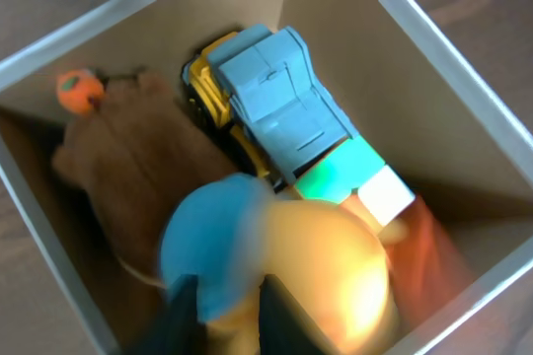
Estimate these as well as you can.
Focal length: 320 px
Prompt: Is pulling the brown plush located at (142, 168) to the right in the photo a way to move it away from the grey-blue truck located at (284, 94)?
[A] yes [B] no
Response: B

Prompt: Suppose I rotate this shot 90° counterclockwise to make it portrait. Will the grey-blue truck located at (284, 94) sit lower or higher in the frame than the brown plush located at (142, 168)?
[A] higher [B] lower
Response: A

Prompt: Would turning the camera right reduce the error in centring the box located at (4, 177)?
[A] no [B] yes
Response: A

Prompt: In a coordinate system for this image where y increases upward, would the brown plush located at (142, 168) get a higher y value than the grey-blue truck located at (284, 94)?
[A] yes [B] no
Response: B

